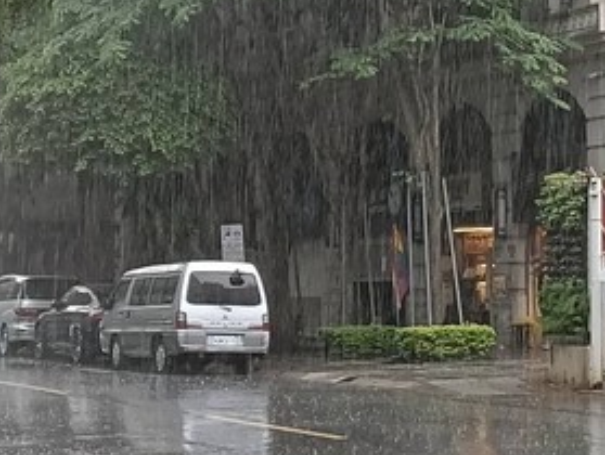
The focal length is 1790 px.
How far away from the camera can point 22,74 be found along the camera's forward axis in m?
35.1

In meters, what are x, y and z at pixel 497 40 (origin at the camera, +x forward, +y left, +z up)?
(32.24, -3.53, 3.40)

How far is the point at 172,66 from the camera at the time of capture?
35262 millimetres

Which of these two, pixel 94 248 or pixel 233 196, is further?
pixel 94 248

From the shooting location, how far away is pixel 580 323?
2598cm

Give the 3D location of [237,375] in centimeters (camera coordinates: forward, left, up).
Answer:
(3133, 113, -259)

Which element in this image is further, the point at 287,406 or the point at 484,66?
the point at 484,66

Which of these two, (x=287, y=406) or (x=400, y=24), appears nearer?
(x=287, y=406)

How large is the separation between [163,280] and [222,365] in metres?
2.41

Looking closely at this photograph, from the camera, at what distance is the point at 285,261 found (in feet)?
141

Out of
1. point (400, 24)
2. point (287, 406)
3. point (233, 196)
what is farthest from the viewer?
point (233, 196)

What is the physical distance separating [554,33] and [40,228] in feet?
71.5

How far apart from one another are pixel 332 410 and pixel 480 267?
1709 cm

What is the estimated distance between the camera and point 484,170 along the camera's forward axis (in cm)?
3821

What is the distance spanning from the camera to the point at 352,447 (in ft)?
57.3

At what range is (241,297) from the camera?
104 ft

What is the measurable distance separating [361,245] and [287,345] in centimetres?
310

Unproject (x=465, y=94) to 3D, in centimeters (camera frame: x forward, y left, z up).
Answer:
(3742, -341, 280)

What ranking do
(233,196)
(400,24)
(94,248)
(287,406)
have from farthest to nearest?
(94,248) > (233,196) > (400,24) > (287,406)

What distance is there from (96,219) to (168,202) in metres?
6.13

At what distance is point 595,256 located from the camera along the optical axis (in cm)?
2573

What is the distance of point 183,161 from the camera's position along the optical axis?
116 ft

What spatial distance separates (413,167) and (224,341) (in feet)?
21.3
